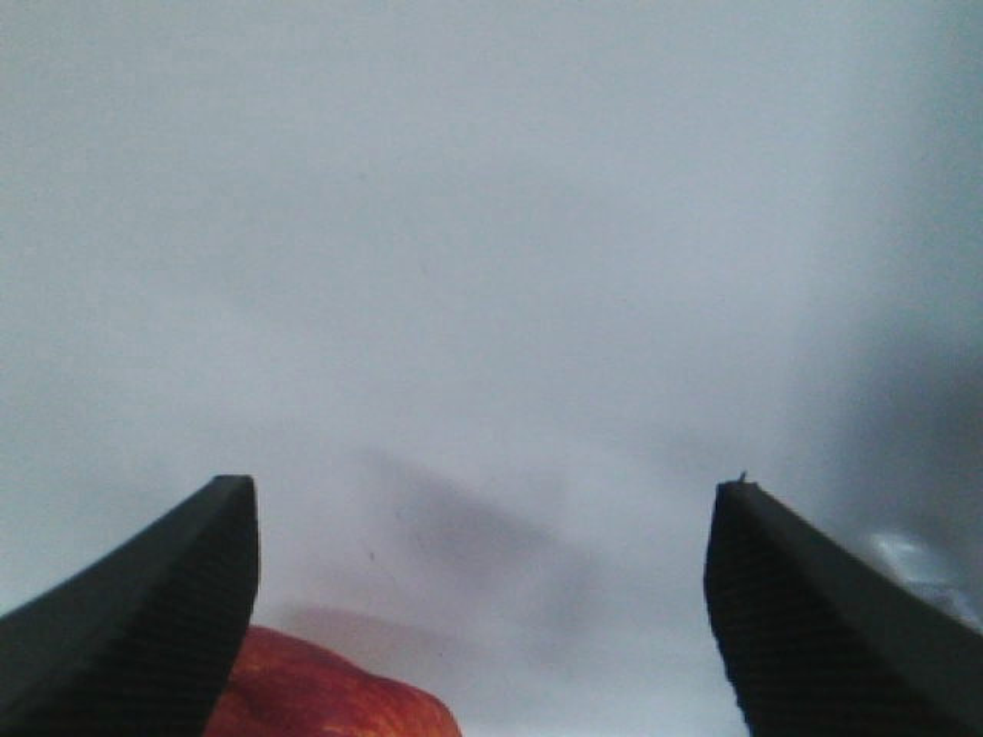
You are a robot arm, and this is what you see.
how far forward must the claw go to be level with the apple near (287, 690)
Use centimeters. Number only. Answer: 2.9
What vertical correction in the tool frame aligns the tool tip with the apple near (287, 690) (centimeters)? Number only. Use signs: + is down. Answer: +6.1
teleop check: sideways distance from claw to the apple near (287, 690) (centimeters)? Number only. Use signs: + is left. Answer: +4.4
